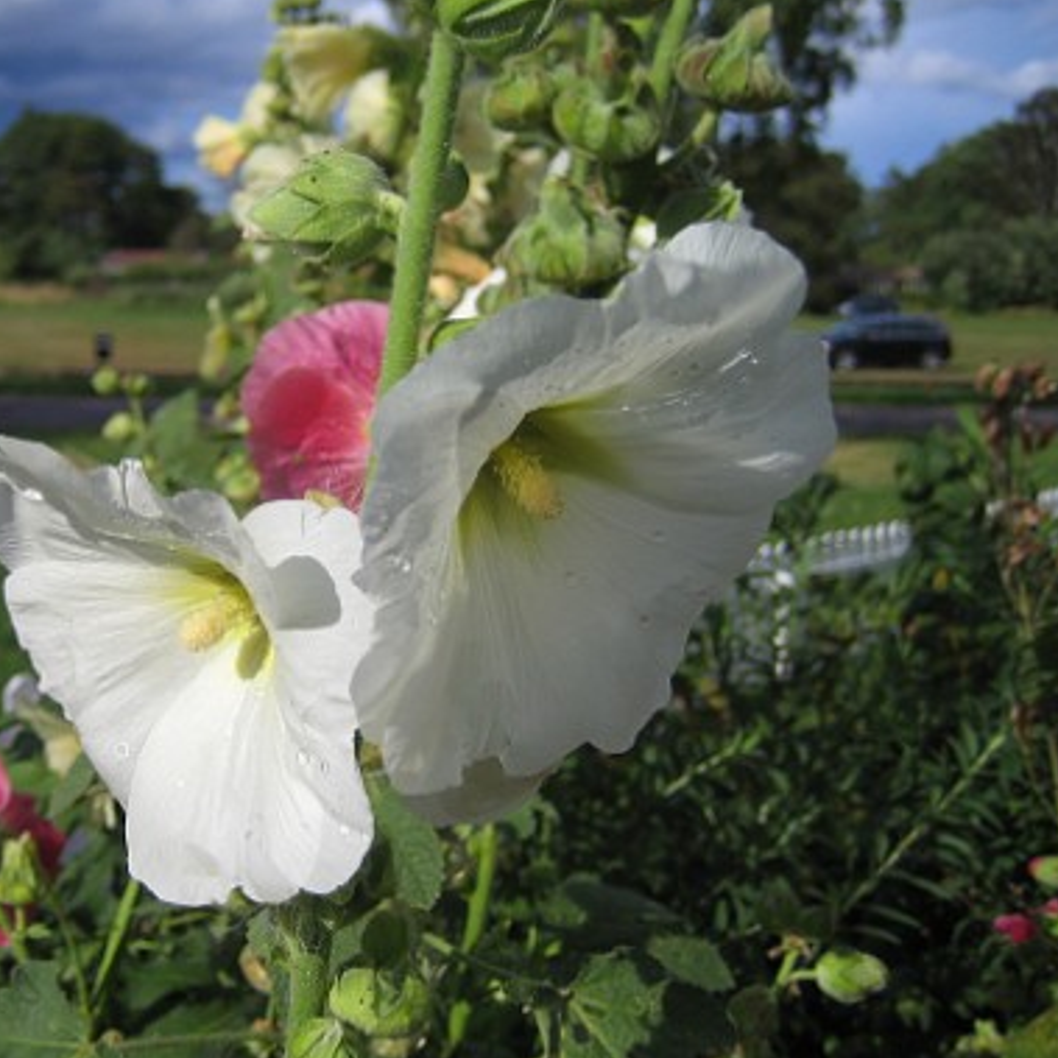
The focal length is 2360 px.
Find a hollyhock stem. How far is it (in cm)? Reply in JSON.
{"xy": [420, 210], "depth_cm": 41.7}
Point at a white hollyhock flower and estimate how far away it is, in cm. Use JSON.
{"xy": [576, 515], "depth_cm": 41.8}
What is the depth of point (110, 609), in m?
0.436
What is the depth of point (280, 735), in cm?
41.1
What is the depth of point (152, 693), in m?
0.435
